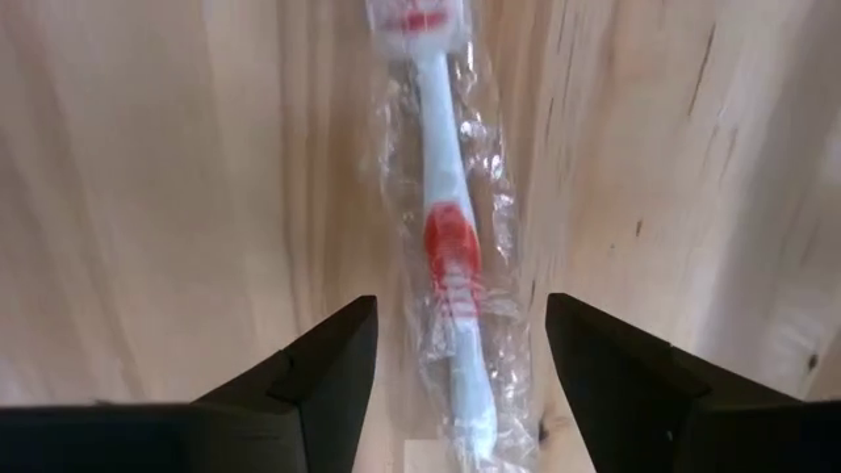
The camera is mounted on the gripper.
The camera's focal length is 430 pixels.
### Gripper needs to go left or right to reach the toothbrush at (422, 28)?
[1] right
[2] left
[2] left

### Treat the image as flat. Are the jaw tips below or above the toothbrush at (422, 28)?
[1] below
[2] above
[1] below

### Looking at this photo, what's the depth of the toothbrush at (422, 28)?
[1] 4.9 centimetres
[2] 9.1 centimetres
[2] 9.1 centimetres

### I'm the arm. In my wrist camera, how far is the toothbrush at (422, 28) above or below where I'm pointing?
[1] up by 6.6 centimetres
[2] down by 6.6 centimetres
[1] up by 6.6 centimetres

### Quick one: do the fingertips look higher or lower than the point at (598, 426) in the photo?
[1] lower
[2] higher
[2] higher

